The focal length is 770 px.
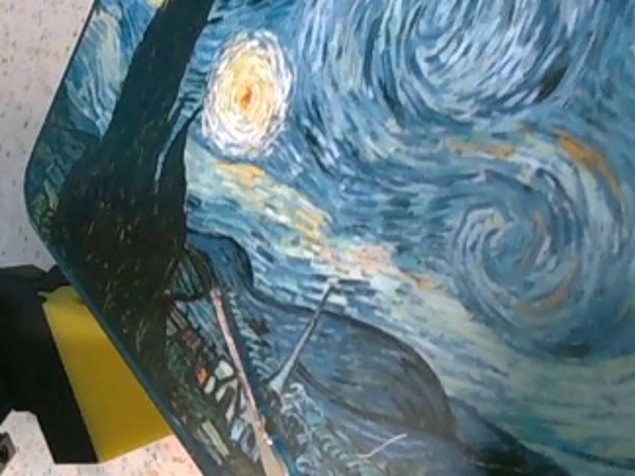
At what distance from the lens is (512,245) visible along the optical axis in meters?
0.104

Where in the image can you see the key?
[271,471]

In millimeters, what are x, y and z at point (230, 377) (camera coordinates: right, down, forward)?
(-16, 25, 136)

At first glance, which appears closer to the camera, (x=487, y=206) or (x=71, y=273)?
(x=487, y=206)

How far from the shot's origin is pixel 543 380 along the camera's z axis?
0.099 metres

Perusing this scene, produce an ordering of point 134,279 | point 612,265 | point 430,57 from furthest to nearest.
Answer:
point 134,279 → point 430,57 → point 612,265

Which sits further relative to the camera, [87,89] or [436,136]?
[87,89]

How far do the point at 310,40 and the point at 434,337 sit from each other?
5.5cm

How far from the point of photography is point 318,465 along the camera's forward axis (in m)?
0.122

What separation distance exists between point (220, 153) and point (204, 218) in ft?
0.041

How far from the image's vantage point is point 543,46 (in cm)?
10.3

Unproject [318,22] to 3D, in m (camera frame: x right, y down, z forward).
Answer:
(0.000, -0.036, 0.130)

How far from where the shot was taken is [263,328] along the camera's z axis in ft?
0.435

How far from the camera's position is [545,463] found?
98mm

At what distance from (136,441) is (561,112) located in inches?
6.90

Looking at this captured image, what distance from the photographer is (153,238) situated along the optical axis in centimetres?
15.4

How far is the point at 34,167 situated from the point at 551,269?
0.444 ft

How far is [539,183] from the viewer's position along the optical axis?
0.102m
